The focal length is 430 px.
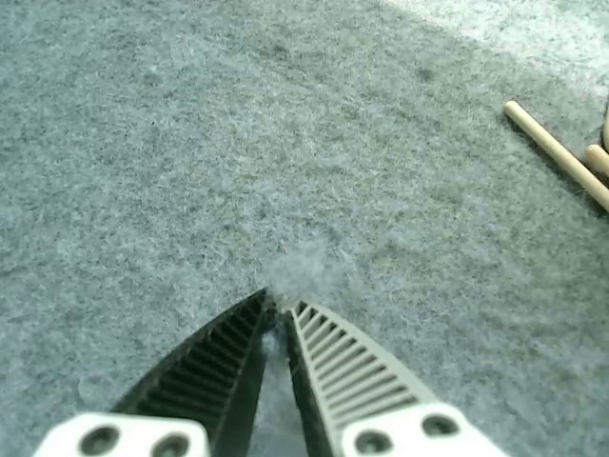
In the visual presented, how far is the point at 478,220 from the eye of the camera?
0.17 m

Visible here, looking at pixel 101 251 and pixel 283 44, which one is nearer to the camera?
pixel 101 251

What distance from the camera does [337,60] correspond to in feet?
0.65

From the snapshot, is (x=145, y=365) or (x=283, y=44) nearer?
(x=145, y=365)

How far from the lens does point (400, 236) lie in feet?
0.56

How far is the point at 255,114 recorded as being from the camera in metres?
0.19

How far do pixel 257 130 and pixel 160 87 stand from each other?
1.96 inches

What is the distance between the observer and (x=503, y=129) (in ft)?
0.61

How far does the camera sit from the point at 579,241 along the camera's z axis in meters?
0.17

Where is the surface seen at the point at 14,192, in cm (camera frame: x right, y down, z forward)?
(-11.8, -1.5, 17.5)

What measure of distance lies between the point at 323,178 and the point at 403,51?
7.6cm

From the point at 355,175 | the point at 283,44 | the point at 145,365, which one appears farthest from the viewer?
the point at 283,44

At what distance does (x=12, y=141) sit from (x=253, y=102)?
0.341 feet

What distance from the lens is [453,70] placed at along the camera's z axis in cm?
19.7

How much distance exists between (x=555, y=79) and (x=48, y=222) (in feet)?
0.75

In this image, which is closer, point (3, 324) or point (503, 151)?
point (3, 324)

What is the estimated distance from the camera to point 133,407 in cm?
8.0

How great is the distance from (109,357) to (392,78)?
0.537 ft

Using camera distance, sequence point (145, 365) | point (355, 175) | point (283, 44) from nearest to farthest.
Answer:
point (145, 365) → point (355, 175) → point (283, 44)

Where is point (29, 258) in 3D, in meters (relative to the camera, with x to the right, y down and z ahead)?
(-0.106, 0.012, 0.166)

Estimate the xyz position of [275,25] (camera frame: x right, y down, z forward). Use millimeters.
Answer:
(-14, -97, 206)

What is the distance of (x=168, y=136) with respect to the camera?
0.607 ft
